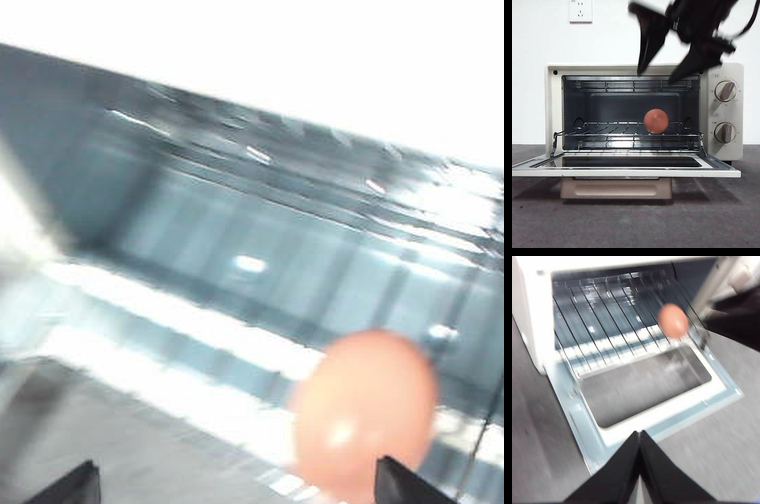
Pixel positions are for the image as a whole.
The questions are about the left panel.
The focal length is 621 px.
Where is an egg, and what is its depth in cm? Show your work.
Location: (363, 414)
Edges: (311, 374), (422, 459)
Apparent span = √((422 - 311)² + (459 - 374)²) = 140 px
Physical span ≈ 4.6 cm
Depth = focal length × physical span / apparent span = 621 × 4.6 / 140 = 20.4 cm
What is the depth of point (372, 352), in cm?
21.0
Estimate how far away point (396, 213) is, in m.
0.307
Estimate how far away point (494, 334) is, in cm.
27.8
